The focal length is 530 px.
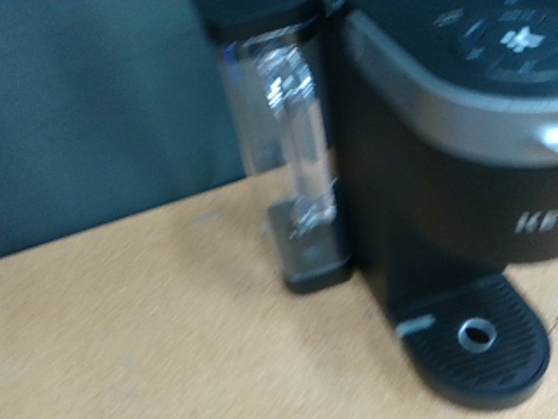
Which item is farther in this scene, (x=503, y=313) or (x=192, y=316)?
(x=192, y=316)

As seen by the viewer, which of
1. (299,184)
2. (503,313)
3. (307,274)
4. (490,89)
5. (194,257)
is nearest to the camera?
(490,89)

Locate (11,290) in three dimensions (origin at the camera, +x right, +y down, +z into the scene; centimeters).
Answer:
(-31.7, 9.4, 61.7)

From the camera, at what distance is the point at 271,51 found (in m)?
0.353

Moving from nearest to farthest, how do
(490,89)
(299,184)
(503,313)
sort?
(490,89) → (299,184) → (503,313)

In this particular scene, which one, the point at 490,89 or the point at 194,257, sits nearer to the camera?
the point at 490,89

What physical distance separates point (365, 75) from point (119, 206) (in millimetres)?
446

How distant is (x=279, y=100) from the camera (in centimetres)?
34.6

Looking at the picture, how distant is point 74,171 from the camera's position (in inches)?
24.85

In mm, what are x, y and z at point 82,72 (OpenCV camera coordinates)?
(-216, -144, 566)

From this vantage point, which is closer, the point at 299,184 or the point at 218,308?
the point at 299,184

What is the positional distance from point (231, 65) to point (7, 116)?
334 millimetres

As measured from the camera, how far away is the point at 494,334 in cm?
45.7

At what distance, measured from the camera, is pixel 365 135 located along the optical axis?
36.3 cm

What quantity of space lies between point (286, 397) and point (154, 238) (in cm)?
26.5

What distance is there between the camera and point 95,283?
0.605m

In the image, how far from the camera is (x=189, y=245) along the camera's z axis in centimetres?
62.6

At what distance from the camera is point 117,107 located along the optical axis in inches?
23.67

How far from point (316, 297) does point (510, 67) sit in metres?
0.342

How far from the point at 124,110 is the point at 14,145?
12.3 centimetres

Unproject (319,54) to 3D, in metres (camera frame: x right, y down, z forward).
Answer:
(0.023, -0.108, 0.376)

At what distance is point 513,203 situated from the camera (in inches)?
10.63

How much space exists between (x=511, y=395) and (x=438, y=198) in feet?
0.716
